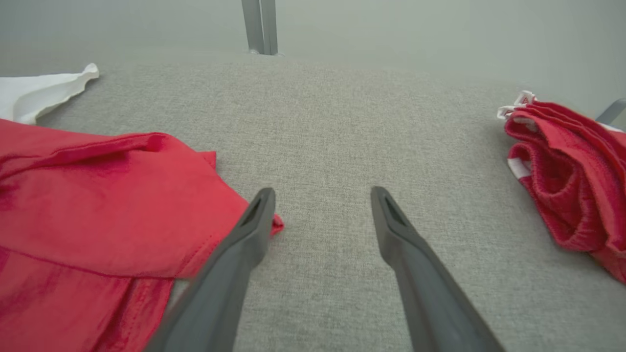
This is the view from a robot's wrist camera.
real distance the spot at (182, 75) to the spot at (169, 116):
3 inches
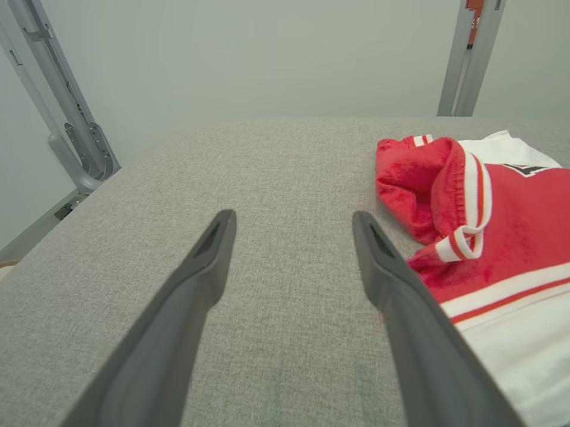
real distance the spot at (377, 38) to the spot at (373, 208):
21 inches
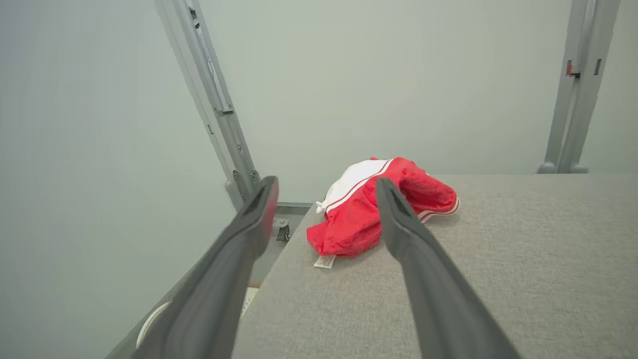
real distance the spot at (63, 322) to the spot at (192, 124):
23 inches
